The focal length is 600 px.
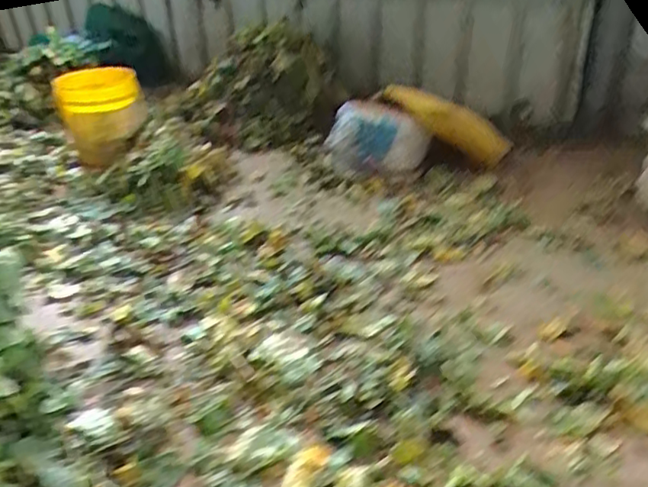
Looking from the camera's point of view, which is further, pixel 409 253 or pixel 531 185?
pixel 531 185

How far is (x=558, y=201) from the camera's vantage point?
159.3cm

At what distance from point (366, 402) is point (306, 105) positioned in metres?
1.257

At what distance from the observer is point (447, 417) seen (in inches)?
38.58

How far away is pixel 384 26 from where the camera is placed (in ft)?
6.832

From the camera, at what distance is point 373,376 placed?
1.064m

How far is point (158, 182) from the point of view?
167.7 centimetres

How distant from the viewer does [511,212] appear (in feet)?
5.083

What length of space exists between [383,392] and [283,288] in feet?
1.184

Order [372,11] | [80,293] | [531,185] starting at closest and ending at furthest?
[80,293], [531,185], [372,11]

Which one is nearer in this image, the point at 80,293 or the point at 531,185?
the point at 80,293

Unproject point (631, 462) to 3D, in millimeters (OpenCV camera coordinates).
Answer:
(468, 333, 915)

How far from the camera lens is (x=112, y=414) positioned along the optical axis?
1.023 metres

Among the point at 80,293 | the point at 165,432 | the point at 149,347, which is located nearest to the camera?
the point at 165,432

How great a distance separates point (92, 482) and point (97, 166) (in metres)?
1.237

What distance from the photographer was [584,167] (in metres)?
1.756

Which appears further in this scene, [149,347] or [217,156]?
[217,156]

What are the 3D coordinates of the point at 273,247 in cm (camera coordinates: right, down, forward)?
(-12.0, 1.0, 142.4)

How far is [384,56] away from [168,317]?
1.292 metres

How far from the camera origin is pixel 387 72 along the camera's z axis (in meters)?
2.112

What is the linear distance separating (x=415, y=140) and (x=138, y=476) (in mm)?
1124

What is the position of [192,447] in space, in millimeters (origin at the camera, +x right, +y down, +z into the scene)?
(-212, 328, 970)

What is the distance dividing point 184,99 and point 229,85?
0.145 meters
